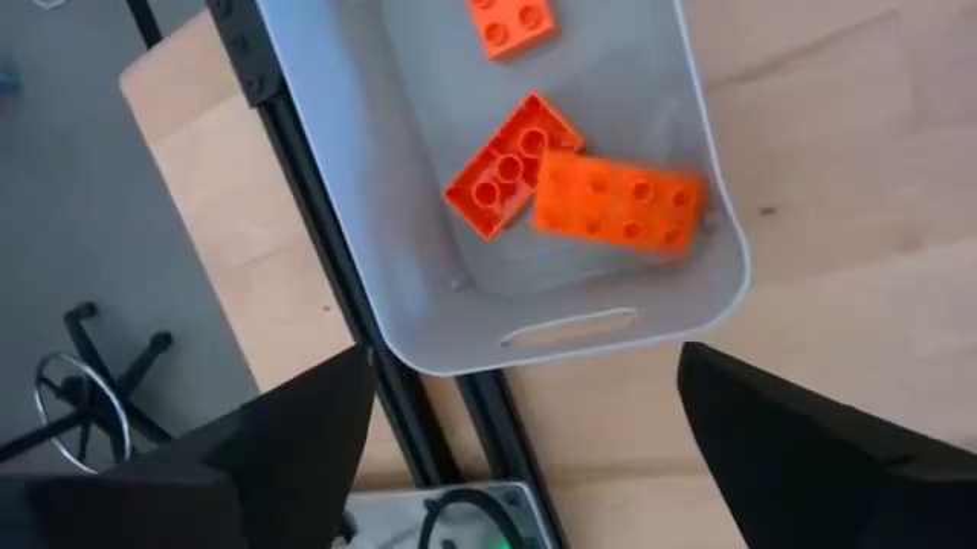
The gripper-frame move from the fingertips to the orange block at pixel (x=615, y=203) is 4 cm right, 2 cm up and 10 cm forward.
